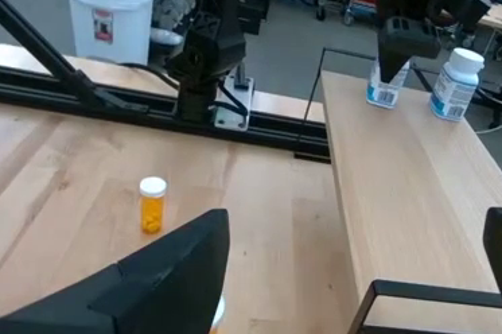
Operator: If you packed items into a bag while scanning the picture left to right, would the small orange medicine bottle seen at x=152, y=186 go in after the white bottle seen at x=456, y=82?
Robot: no
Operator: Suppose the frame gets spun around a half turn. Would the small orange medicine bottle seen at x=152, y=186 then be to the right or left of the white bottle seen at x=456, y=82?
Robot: right
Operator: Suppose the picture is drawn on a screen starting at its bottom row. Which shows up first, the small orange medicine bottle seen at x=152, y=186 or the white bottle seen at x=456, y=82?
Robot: the small orange medicine bottle
